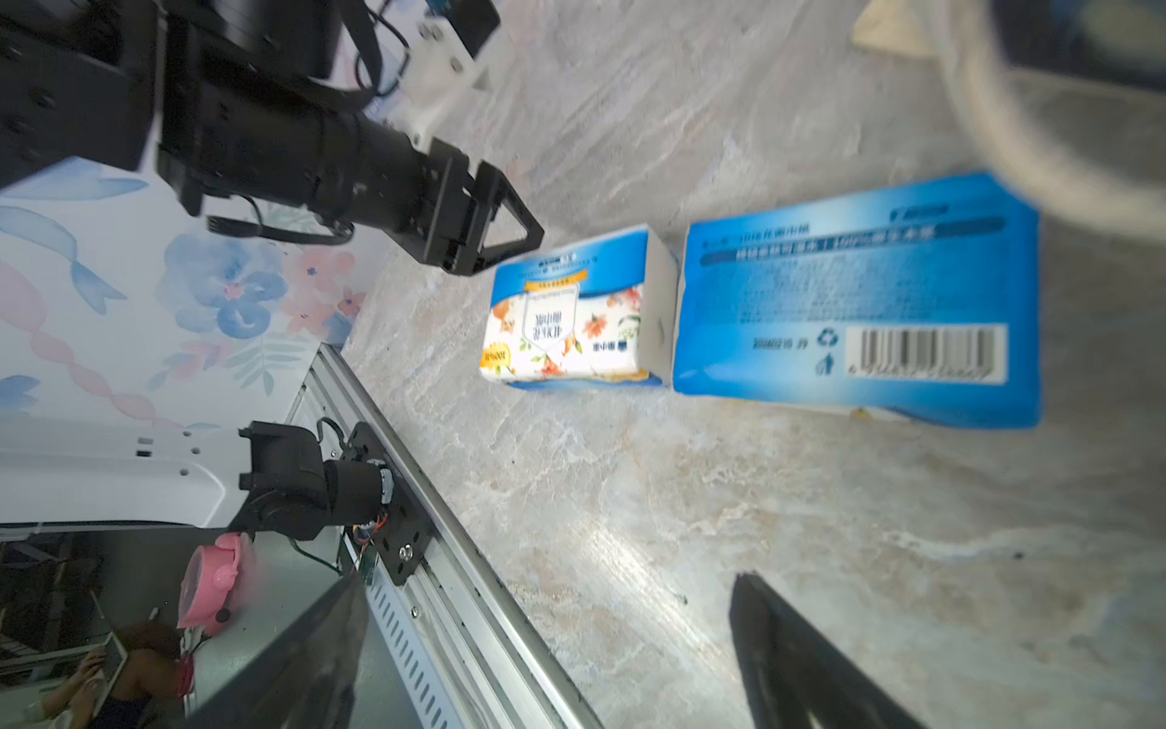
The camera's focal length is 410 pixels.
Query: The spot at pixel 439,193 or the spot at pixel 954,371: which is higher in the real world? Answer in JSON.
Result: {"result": "spot at pixel 439,193"}
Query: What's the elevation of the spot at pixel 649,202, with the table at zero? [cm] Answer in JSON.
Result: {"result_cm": 0.0}
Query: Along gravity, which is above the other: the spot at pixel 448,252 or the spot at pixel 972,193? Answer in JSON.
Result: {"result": "spot at pixel 448,252"}
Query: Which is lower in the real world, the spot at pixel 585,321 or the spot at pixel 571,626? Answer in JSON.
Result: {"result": "spot at pixel 571,626"}
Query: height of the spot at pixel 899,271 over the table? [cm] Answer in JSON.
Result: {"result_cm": 6.7}
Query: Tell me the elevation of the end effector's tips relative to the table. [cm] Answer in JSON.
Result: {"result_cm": 19.2}
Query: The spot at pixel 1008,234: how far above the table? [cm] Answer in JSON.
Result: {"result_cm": 6.6}
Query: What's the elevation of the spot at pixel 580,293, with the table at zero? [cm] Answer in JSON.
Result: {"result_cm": 6.9}
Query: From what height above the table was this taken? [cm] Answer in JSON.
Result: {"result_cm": 27.9}
